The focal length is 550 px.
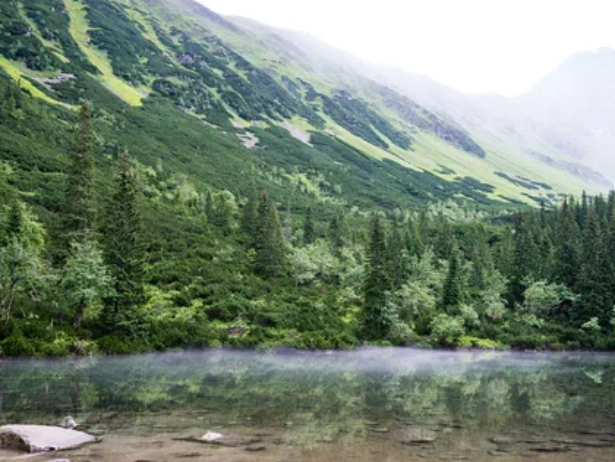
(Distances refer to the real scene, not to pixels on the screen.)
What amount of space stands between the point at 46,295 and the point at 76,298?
20.1 feet

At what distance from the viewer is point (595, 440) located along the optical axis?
17266 millimetres

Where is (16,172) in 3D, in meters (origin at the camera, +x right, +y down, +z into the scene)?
(-41.95, -8.41, 81.04)

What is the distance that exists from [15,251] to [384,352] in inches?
1495

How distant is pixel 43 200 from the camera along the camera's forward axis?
75.7 metres

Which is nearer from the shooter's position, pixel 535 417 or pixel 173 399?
pixel 535 417

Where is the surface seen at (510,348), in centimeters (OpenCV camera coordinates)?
(2572, 1487, 6834)

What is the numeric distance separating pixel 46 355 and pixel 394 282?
48216mm

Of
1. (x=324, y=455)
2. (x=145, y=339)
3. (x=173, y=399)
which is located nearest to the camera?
(x=324, y=455)

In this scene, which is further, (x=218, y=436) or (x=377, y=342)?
(x=377, y=342)

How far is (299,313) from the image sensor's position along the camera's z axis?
6832cm

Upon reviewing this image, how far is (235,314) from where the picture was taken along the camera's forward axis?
6346 centimetres

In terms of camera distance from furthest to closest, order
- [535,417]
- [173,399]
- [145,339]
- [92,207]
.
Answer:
[92,207] → [145,339] → [173,399] → [535,417]

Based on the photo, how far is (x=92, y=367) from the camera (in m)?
39.8

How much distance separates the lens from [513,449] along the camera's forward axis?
1616 cm

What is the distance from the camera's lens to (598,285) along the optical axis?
74912mm

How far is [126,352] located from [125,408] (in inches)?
1090

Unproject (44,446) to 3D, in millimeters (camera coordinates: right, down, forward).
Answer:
(-7399, 6080, 15618)

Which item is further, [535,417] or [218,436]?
[535,417]

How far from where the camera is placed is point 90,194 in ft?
206

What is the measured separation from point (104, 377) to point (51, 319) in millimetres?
19093

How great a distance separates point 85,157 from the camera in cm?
6288

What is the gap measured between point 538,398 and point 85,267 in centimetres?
3981
